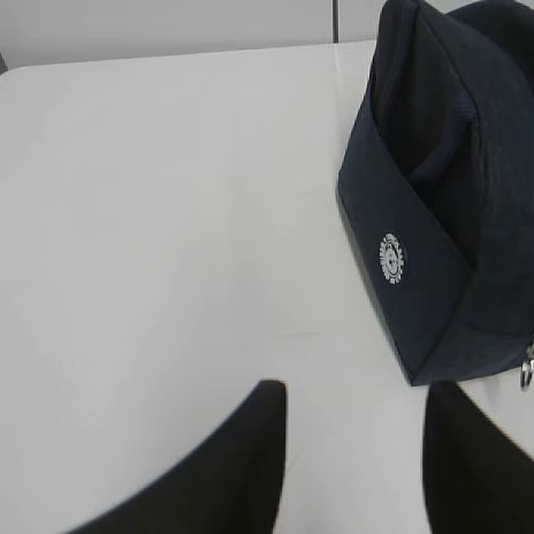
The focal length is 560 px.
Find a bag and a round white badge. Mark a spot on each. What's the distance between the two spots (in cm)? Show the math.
Bag: at (489, 181), depth ≈ 26.1 cm
Round white badge: at (389, 252), depth ≈ 38.6 cm
Difference across the image ≈ 4.8 cm
Depth difference = 38.6 - 26.1 = 12.5 cm
Straight-line distance = √(difference across the image² + depth difference²) = √(4.8² + 12.5²) = 13.4 cm
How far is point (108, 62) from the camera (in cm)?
65.4
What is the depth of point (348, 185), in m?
0.467
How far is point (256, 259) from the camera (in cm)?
45.9
